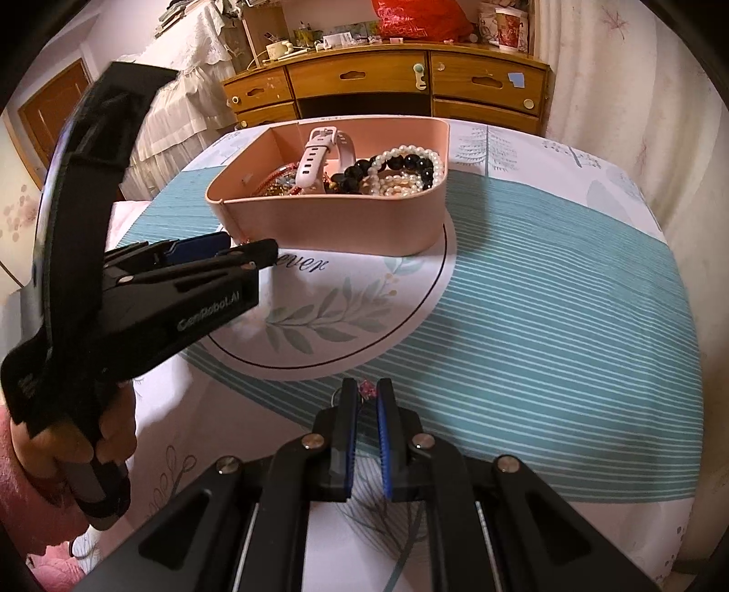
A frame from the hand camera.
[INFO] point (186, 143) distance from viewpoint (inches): 37.0
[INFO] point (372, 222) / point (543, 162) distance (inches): 8.7
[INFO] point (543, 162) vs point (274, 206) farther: point (543, 162)
